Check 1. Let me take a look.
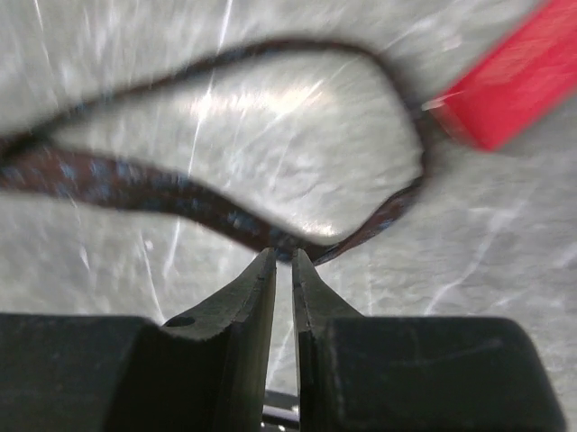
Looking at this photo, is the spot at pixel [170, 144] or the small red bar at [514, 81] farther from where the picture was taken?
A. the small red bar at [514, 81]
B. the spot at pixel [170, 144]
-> B
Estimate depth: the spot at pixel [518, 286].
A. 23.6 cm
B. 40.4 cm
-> A
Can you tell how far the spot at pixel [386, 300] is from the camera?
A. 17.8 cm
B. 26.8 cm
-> B
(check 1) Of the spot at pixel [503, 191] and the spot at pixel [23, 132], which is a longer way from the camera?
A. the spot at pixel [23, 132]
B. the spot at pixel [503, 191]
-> A
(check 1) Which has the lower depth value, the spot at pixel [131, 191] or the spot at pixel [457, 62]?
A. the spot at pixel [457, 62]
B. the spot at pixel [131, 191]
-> A
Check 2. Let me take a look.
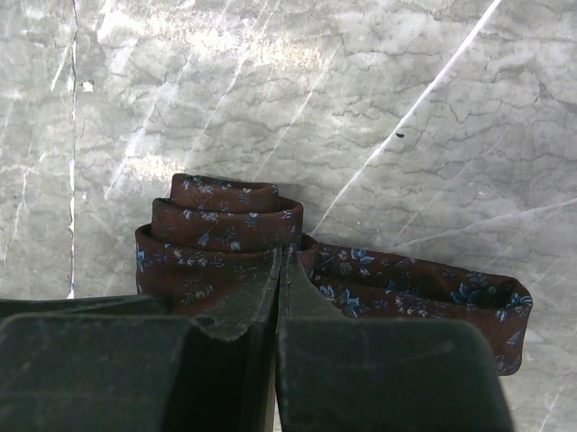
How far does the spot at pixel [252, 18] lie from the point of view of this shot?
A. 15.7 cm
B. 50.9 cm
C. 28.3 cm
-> A
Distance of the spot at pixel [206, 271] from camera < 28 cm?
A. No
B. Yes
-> B
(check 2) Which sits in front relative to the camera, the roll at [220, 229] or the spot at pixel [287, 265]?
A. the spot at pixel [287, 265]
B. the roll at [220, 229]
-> A
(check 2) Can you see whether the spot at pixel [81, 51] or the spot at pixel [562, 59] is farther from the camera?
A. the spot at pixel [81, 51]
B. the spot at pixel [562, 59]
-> A
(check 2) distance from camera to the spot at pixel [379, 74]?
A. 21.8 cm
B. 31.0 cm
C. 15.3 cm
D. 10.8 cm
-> C
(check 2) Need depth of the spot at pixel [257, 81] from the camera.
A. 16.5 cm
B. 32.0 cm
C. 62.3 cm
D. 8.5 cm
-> A
